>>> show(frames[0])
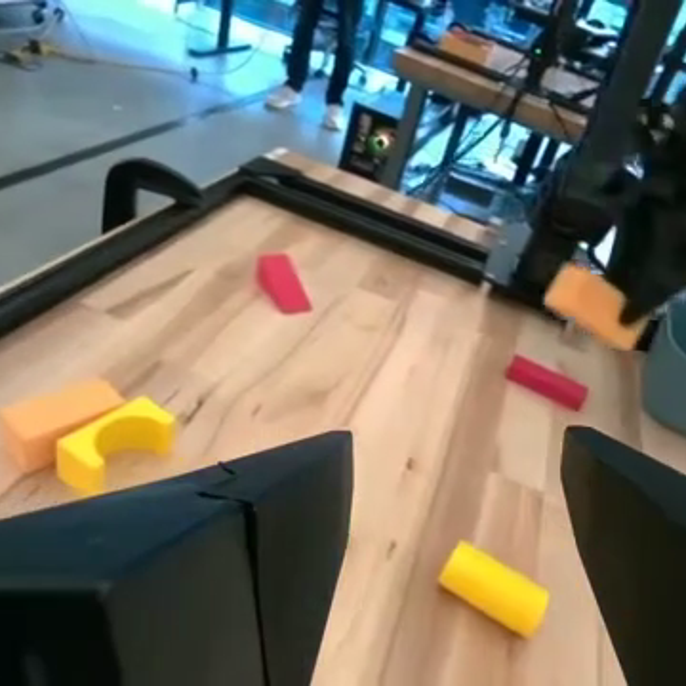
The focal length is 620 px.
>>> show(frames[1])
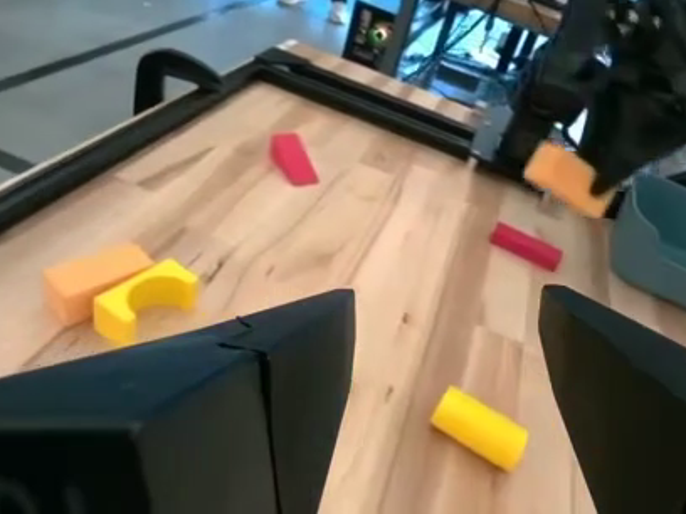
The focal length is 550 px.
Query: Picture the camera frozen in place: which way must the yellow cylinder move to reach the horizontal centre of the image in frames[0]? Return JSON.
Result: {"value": "left"}
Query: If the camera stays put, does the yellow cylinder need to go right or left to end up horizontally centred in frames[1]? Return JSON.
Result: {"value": "left"}
